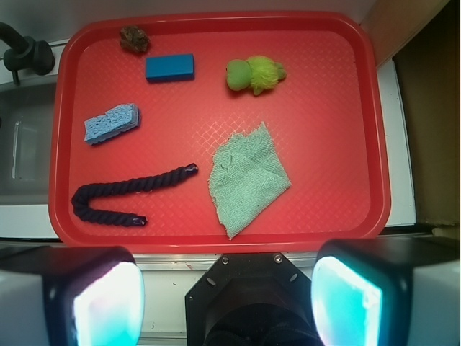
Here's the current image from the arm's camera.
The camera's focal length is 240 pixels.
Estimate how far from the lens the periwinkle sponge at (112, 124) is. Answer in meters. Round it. 0.28 meters
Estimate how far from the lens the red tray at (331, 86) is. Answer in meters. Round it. 0.30 meters
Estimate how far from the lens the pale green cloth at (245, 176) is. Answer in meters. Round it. 0.28 meters
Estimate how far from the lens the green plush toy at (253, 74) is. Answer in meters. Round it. 0.27 meters
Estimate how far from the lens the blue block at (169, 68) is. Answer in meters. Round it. 0.29 meters
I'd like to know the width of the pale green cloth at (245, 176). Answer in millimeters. 93 millimeters
